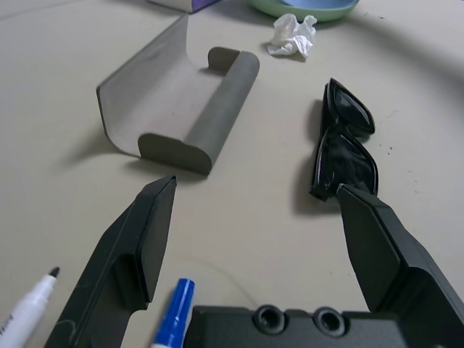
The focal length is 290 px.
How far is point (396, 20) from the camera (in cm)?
50.8
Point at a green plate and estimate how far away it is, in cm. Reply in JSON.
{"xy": [336, 14], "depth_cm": 45.8}
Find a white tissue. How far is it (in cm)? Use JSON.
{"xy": [293, 36], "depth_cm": 40.2}
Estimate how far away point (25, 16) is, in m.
0.42
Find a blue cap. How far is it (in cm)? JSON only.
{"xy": [170, 336], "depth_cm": 15.6}
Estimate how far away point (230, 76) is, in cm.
29.8
